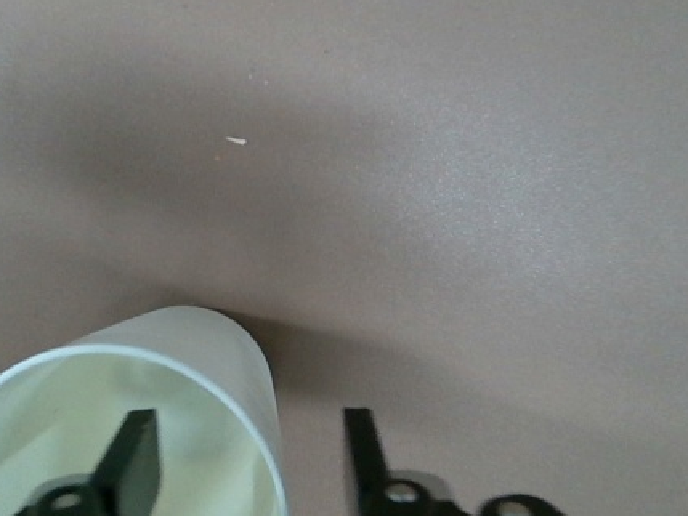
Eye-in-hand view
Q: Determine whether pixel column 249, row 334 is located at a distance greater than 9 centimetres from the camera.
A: Yes.
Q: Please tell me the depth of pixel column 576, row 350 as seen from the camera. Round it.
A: 21 centimetres.
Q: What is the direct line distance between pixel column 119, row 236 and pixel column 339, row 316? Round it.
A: 8 centimetres.
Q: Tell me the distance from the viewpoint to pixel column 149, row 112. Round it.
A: 19 centimetres.
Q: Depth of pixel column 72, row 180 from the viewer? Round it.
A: 20 centimetres.
